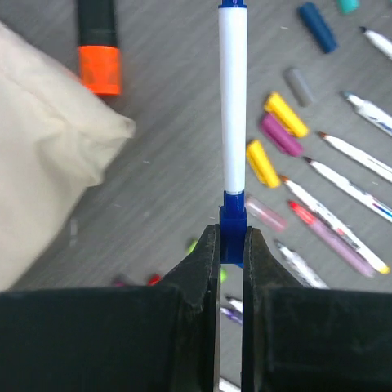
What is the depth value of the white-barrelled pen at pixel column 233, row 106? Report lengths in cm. 11.6 cm
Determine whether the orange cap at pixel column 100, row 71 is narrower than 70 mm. yes
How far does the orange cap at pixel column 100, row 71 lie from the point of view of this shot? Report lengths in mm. 226 mm
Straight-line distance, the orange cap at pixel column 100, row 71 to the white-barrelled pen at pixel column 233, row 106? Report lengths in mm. 156 mm
